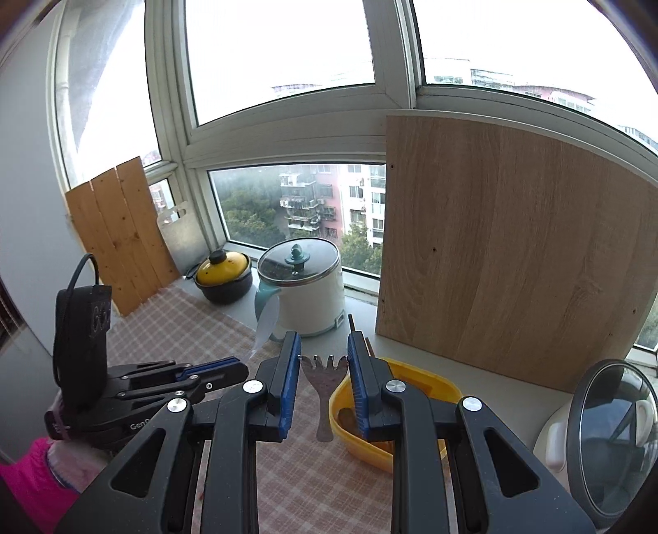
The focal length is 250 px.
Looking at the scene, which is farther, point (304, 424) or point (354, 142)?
point (354, 142)

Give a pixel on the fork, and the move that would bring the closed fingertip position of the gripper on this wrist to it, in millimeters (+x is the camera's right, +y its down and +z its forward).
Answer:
[324, 378], offset (-1, 16, -11)

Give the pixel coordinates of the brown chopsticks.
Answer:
[353,325]

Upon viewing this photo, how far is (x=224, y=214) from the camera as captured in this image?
0.844 m

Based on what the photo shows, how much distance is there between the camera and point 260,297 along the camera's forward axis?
440 millimetres

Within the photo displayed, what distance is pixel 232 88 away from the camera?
1.634 ft

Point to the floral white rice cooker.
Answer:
[609,436]

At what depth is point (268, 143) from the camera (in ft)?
1.626

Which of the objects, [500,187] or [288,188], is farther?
[288,188]

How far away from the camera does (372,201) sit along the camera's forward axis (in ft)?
1.706

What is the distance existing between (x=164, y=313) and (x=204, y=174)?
474mm

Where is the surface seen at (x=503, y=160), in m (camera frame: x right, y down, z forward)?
(0.241, -0.152, 0.252)

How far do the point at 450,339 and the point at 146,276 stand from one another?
0.867m

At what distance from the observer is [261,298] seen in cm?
43.9

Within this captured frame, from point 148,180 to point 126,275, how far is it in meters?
0.314

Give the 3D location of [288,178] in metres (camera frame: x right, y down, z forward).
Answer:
(-0.092, -0.241, 0.608)

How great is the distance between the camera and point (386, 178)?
0.368m

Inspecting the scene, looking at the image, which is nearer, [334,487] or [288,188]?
[334,487]

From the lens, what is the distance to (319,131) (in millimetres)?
417

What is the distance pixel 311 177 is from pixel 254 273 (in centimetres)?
34.7
